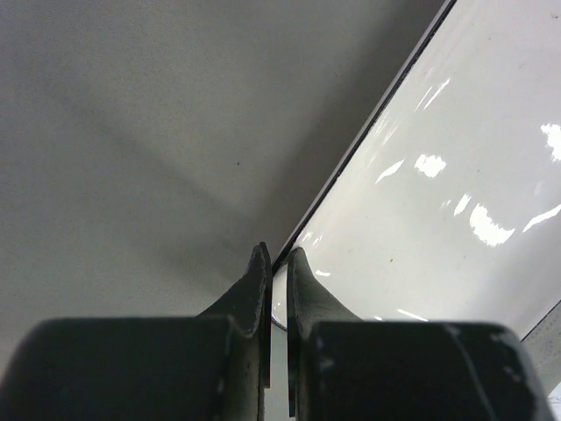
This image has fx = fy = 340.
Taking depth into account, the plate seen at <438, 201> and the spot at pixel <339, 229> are 5.1 cm apart.
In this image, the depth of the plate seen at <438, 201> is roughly 17.0 cm.
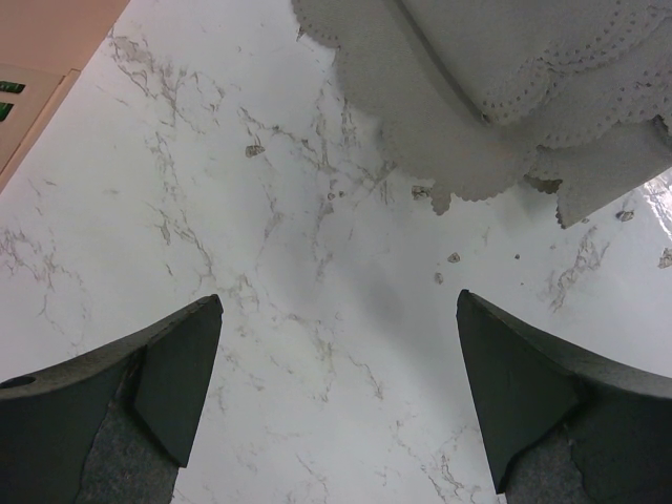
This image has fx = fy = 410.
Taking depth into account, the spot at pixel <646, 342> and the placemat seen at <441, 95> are 13.8 cm apart.
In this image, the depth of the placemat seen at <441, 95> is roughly 16.9 cm.
